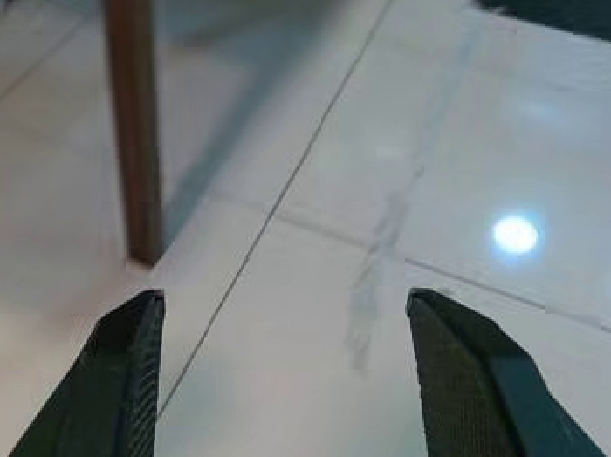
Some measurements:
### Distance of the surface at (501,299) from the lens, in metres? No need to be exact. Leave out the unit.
0.96

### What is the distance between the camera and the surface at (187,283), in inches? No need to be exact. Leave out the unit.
36

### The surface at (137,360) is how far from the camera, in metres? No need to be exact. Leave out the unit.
0.09

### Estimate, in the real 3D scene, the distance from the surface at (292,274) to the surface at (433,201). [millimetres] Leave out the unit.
253

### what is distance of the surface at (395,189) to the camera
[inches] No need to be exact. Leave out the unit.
42

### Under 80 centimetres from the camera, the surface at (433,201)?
No.

